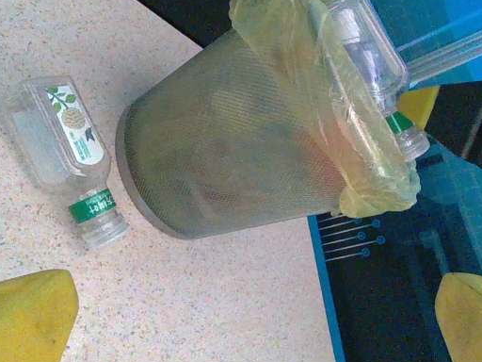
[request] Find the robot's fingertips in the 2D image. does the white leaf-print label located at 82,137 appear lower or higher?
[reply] Higher.
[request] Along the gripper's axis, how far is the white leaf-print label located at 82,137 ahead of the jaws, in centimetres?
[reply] 23.4 cm.
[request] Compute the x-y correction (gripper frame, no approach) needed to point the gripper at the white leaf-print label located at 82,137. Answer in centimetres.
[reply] Left by 15.9 cm and down by 6.3 cm.
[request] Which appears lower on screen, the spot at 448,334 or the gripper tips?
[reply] The spot at 448,334.
